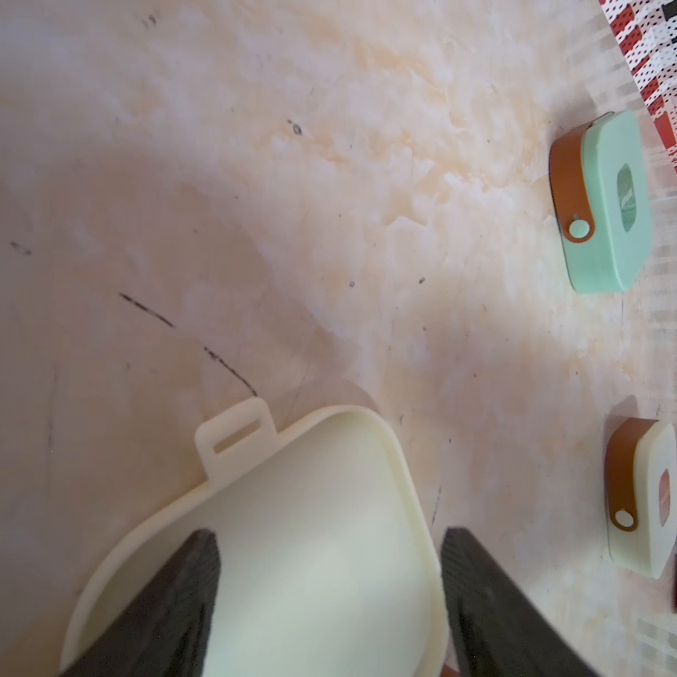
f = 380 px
Input: how far from the mint green case near (606,262) are the gripper tips right now
Output: Close to 25.1 cm.
Input: how far from the lid near (328,602) are the gripper tips right now
Output: Close to 4.2 cm.
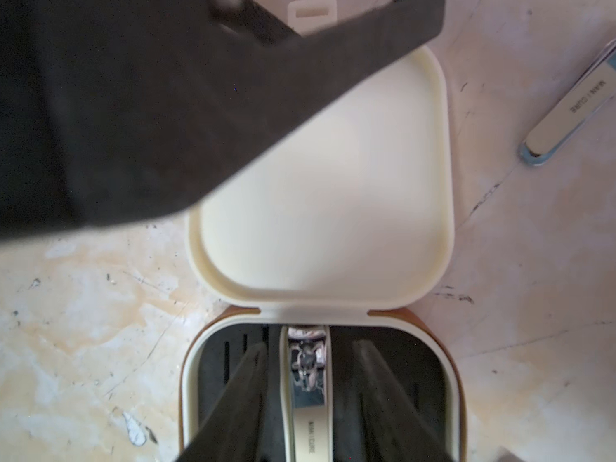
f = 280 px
Input: how far from the lid near (328,227) are the gripper tips right now
Output: Close to 5.3 cm.
